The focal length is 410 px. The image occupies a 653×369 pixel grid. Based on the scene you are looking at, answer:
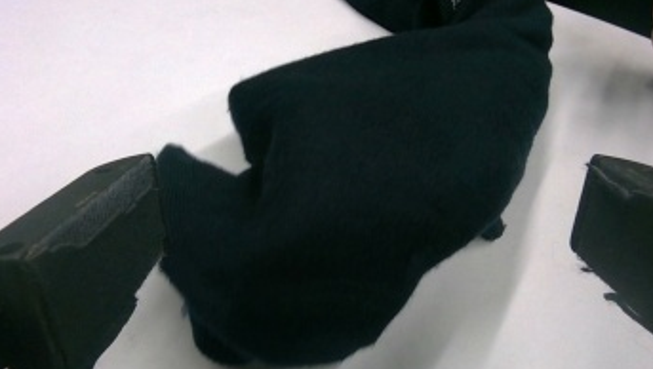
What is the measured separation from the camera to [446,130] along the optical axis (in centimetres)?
16.5

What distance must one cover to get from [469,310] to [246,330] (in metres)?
0.105

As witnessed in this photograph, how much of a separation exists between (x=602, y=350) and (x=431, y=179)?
0.112 meters

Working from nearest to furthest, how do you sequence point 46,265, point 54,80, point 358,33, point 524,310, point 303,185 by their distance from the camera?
point 46,265 < point 303,185 < point 524,310 < point 54,80 < point 358,33

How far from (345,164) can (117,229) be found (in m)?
0.081

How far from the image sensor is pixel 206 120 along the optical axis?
249mm

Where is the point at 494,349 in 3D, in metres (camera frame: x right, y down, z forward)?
(0.069, 0.068, 0.168)

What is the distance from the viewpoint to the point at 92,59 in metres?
0.275

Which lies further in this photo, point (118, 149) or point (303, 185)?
point (118, 149)

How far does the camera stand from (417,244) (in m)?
0.130

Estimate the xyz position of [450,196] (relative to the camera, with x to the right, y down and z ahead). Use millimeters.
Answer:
(46, 5, 150)

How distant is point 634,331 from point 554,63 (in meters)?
0.282

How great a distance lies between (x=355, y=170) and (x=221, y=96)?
6.32 inches

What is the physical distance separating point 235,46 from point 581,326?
28.7 cm

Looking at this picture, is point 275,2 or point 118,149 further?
point 275,2

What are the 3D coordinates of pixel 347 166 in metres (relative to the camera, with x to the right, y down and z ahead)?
(0.007, -0.006, 0.139)

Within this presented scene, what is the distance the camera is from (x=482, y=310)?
0.181m

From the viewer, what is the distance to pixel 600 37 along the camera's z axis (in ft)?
1.492

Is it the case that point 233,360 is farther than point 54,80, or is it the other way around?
point 54,80

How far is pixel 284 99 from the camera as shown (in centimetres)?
17.2

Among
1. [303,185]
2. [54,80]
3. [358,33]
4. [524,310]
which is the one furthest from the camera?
[358,33]

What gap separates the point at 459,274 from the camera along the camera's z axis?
193 millimetres

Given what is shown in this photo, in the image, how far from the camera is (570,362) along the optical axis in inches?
6.63
